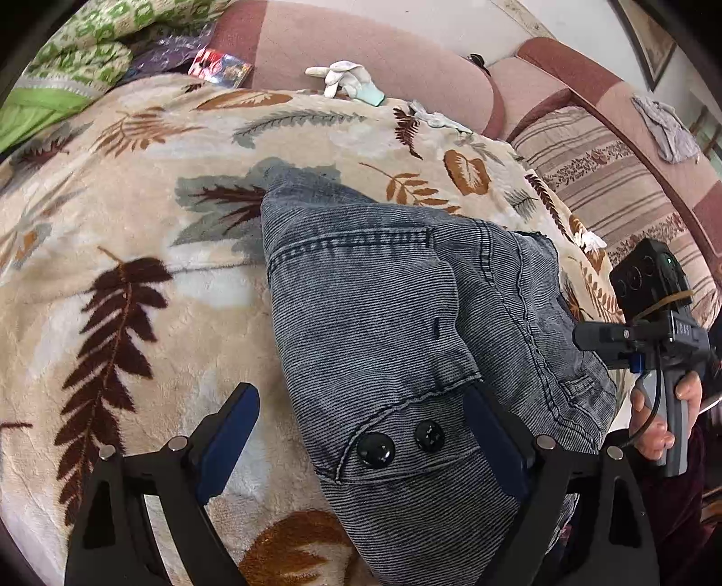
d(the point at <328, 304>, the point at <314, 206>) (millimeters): 57
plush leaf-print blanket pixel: <136, 271>
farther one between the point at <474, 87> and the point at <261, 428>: point at <474, 87>
